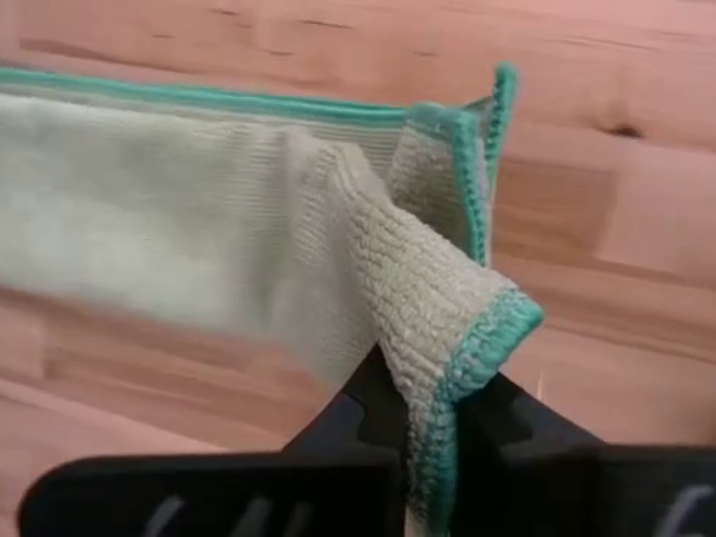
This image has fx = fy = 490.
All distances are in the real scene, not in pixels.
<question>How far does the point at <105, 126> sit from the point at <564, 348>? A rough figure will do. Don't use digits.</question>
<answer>Twenty-two centimetres.</answer>
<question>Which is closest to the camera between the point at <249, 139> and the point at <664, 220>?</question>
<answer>The point at <664, 220>.</answer>
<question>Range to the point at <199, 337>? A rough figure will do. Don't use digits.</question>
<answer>Twenty-four centimetres.</answer>
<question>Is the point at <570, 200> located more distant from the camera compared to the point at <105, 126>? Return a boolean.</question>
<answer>False</answer>
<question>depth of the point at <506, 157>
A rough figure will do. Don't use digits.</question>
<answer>Eighteen centimetres.</answer>
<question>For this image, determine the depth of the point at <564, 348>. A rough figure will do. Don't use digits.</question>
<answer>Nineteen centimetres.</answer>
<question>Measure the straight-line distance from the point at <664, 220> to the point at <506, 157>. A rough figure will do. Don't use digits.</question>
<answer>Six centimetres.</answer>
